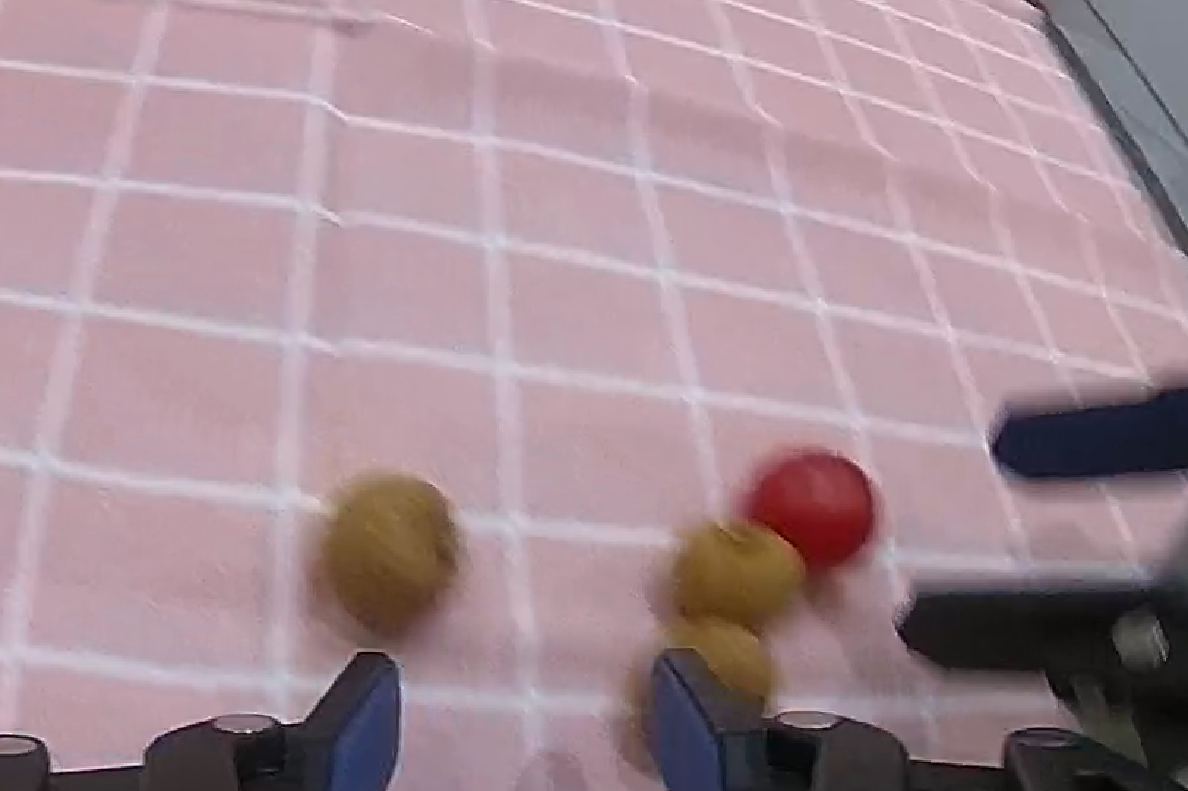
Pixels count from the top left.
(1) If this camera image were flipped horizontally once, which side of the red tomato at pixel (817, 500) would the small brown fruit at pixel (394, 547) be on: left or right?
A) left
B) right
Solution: B
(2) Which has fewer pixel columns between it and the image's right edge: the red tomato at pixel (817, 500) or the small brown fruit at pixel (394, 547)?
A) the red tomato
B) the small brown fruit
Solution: A
